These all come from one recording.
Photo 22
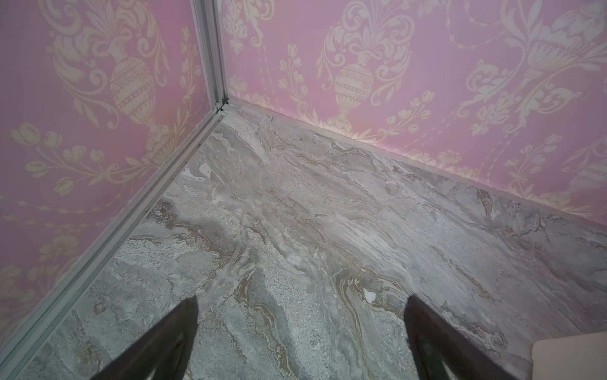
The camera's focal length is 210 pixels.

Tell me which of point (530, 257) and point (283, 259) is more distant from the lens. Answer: point (530, 257)
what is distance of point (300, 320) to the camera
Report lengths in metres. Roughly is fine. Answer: around 0.30 meters
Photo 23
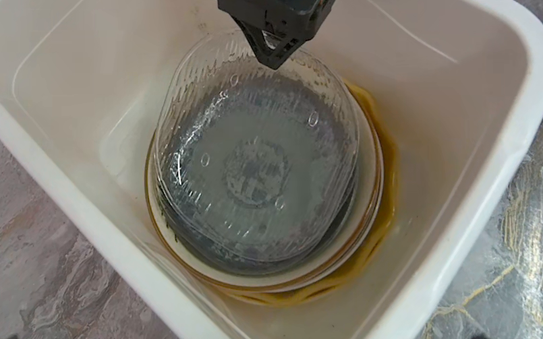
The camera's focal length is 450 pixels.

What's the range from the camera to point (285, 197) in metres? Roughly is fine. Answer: around 0.35 meters
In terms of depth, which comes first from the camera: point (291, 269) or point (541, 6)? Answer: point (291, 269)
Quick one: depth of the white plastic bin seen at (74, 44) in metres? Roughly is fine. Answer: around 0.37 meters
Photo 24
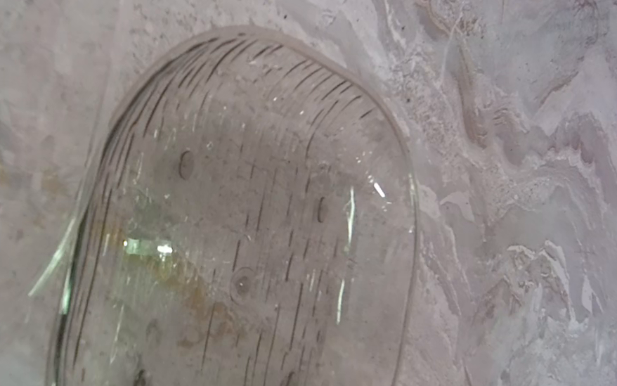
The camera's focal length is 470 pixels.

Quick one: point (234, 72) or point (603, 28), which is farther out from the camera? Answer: point (603, 28)
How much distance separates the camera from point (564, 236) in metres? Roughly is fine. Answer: around 0.40 meters
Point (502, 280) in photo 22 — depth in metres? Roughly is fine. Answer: around 0.39 meters
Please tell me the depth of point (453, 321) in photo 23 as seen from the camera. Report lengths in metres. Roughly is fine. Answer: around 0.37 meters
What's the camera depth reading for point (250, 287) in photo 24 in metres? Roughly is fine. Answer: around 0.17 meters
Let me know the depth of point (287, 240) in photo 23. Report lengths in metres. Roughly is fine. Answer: around 0.34 meters
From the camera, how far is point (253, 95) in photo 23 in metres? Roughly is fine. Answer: around 0.38 meters
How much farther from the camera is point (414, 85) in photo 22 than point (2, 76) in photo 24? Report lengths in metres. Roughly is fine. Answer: 0.33 meters
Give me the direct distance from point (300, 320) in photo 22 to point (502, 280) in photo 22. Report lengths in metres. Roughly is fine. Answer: around 0.38 meters
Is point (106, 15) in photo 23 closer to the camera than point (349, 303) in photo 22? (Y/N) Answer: N
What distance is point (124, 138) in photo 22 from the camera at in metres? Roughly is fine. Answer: around 0.35 meters
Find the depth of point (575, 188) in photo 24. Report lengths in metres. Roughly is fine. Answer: around 0.41 meters
